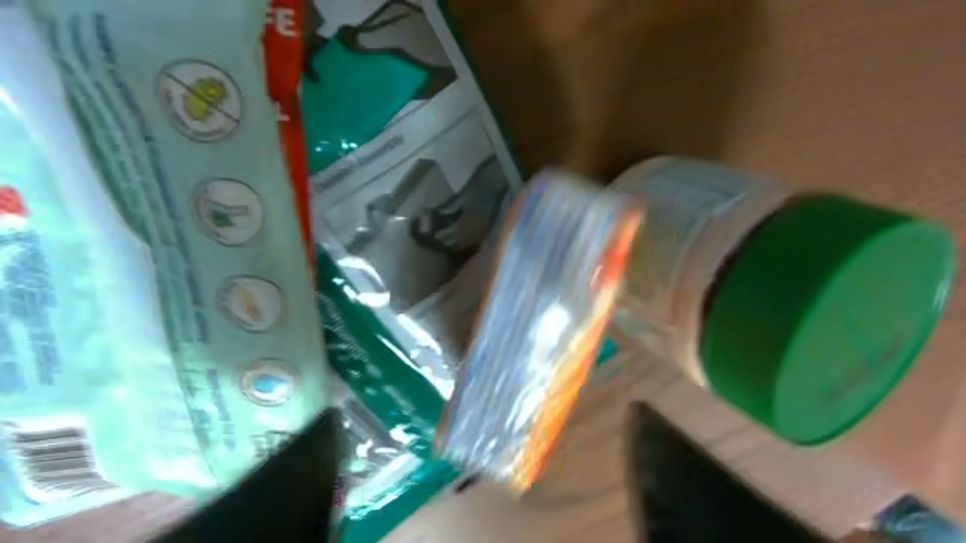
- Suppose the picture is rotated 270 degrees counterclockwise. Is the green lid then in the bottom or top half?
= bottom
- Which side of the image is free of the white wipes pack, right or left?
= right
- If the column index for the silver-and-orange packet at pixel (538, 332) were accidentally copied from the white wipes pack, would it be too small or too large, with columns numbered left to right?
= too small
- Suppose the frame gets spun around a half turn. Would the green lid then be to the left or right of the silver-and-orange packet at pixel (538, 332)?
= left
